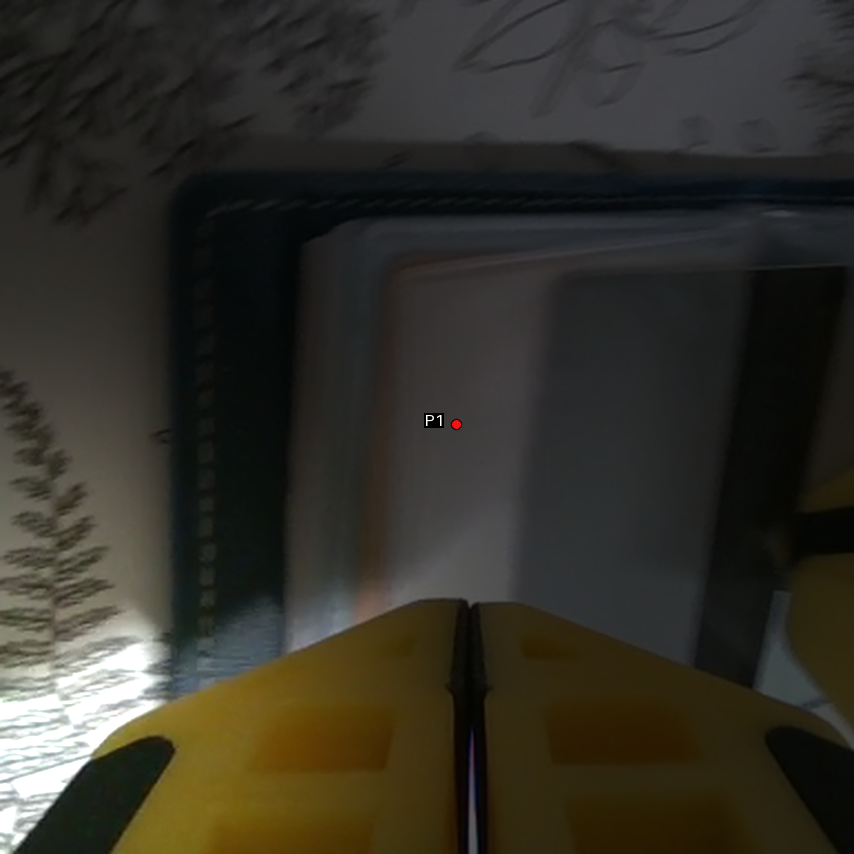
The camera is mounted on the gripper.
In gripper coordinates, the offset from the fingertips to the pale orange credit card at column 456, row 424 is 0 centimetres left, 2 centimetres up and 2 centimetres forward.
